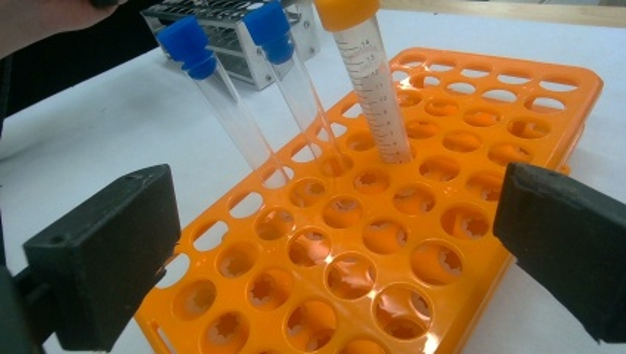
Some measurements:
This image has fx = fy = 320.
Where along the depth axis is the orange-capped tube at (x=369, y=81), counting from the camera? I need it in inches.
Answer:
5.0in
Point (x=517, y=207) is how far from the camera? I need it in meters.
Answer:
0.078m
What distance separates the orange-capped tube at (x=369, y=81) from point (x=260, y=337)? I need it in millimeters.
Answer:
103mm
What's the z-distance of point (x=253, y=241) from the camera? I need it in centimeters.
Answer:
14.3cm
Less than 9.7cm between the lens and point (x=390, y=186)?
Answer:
no
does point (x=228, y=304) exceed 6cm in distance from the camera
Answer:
yes
